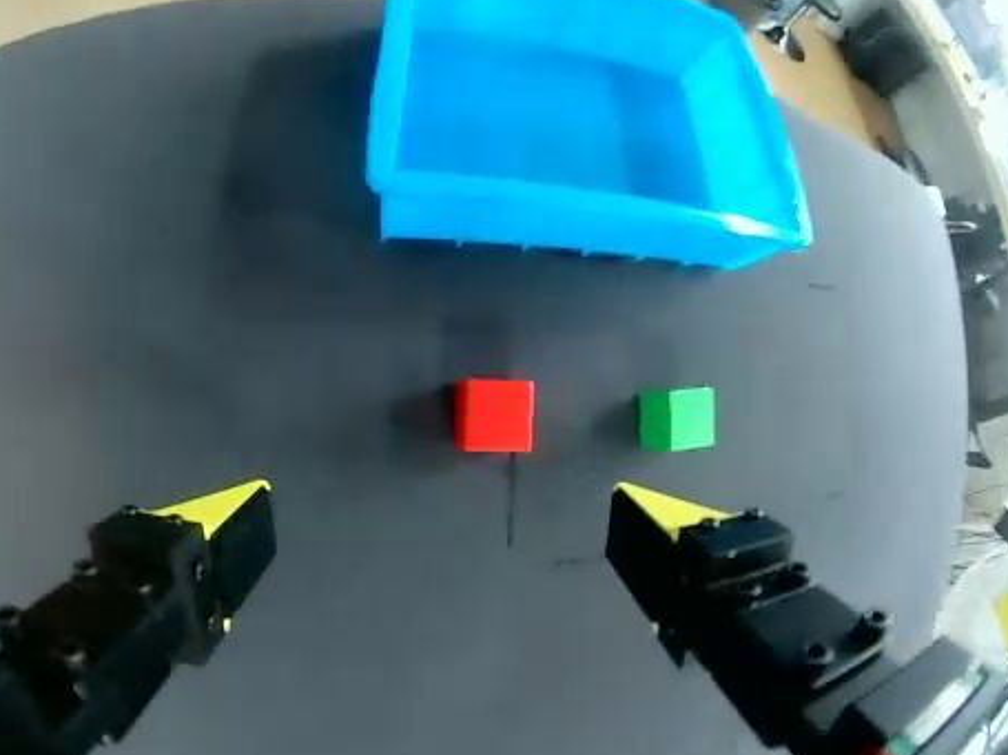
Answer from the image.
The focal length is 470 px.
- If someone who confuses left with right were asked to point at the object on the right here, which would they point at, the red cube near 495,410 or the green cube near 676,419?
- the red cube
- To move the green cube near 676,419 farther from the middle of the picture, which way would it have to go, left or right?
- right
